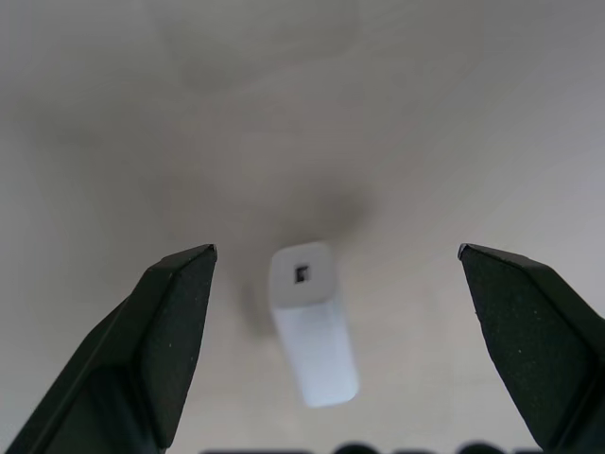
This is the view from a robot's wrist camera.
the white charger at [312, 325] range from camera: 11.7 centimeters
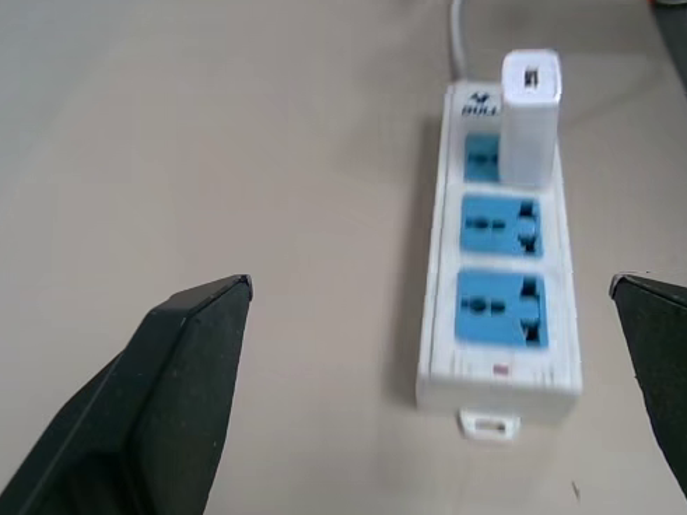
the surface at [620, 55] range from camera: 35.3 centimeters
